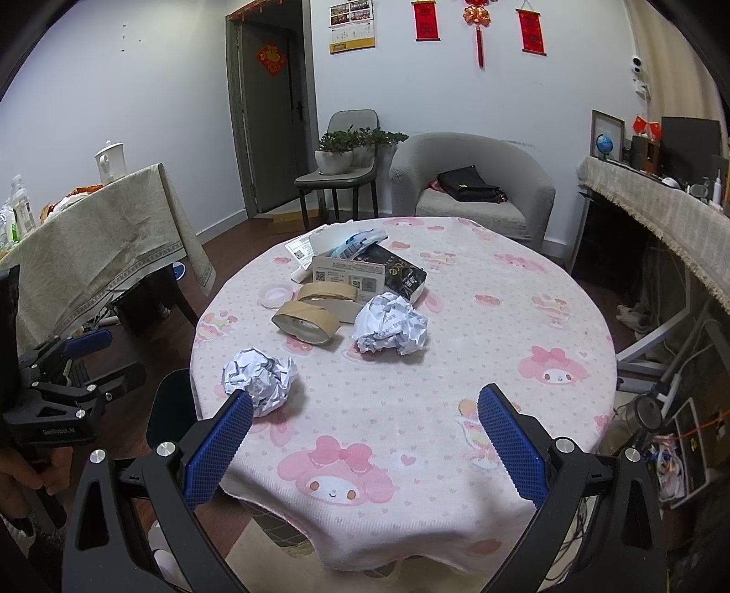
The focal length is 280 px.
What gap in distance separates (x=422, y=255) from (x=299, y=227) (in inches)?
66.24

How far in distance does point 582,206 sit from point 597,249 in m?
0.245

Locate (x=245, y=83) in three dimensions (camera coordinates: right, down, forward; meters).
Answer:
(-1.044, -1.965, 1.694)

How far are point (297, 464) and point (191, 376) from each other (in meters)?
0.150

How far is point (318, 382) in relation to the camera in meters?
0.216

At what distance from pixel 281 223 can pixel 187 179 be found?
34.69 inches

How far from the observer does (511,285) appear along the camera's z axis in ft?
1.024

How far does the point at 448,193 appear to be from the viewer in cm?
126.5

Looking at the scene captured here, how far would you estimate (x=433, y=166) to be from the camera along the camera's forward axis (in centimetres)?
136.1

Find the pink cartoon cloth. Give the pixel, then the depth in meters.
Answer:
(479, 329), 0.254 meters

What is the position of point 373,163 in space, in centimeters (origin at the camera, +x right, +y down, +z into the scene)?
(5.7, -85.5, 151.0)

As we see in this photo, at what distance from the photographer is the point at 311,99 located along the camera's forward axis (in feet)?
5.037

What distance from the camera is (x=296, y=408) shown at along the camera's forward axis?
0.642 feet

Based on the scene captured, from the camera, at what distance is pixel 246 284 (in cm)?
34.7

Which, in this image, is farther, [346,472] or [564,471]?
[346,472]

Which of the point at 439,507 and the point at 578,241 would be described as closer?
the point at 439,507

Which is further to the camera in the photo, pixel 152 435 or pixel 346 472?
pixel 152 435

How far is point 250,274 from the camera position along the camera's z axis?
36.8 centimetres
